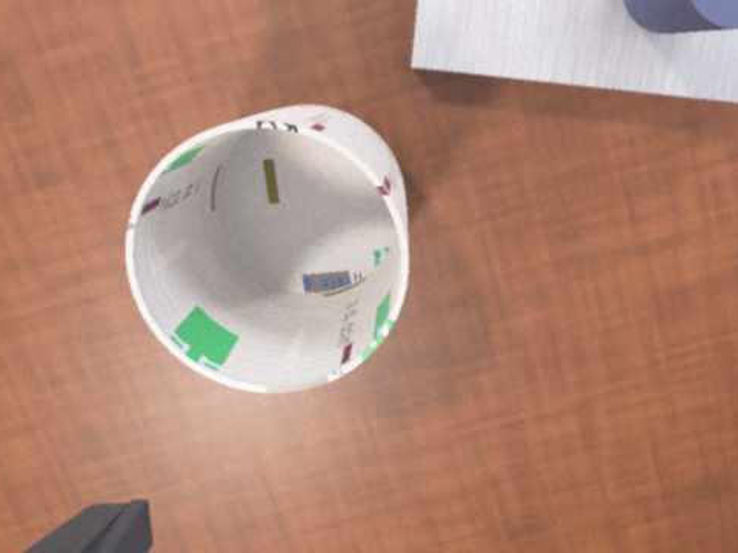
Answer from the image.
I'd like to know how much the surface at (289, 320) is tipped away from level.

89°.

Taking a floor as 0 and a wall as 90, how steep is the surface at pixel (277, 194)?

0°.

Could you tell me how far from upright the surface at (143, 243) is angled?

0°.

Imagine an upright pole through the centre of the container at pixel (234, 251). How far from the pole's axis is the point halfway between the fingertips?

2.2 inches.

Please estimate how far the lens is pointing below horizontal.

74°.

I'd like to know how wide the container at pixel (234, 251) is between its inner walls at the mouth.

2.9 inches.

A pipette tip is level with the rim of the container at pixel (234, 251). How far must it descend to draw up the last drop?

3.4 inches.

